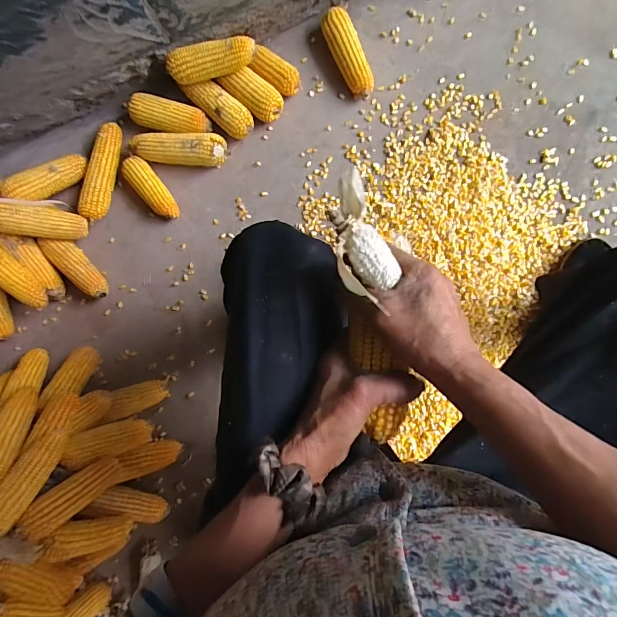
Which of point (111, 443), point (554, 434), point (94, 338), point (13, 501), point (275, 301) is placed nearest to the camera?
point (554, 434)

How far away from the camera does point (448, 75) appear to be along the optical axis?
2.666 feet

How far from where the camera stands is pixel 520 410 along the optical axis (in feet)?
0.826

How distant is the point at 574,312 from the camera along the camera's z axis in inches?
15.02

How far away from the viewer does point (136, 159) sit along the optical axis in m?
0.819

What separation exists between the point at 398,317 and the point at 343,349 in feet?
0.251

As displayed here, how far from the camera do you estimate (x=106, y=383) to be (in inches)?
33.13

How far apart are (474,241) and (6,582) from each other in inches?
37.83

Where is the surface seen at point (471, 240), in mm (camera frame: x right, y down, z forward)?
(320, -135, 776)

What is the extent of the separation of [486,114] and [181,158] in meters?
0.626

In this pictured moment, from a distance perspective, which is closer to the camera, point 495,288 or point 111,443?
point 111,443

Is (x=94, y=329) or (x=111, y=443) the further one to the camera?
(x=94, y=329)

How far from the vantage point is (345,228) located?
0.968 feet

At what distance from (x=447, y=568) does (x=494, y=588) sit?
0.020 meters

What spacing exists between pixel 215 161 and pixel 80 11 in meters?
0.301

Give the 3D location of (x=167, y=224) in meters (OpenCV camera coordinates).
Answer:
(-0.307, -0.184, 0.859)

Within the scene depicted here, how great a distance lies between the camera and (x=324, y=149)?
0.831 meters

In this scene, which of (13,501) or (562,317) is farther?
(13,501)

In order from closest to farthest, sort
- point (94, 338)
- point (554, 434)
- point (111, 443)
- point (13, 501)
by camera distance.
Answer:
point (554, 434) → point (13, 501) → point (111, 443) → point (94, 338)

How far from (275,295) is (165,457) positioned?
581mm

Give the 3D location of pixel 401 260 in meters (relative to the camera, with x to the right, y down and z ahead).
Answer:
(0.074, -0.038, 0.313)

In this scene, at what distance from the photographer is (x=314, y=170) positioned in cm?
82.7

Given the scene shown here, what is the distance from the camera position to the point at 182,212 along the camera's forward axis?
0.852m
